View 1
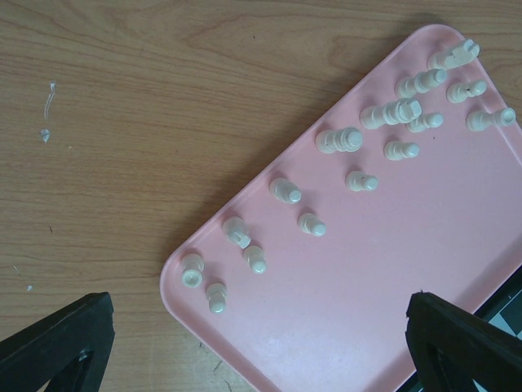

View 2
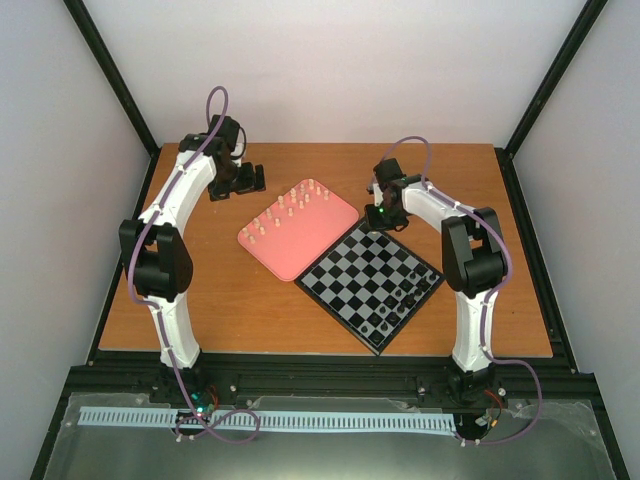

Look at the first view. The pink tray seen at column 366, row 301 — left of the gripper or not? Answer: no
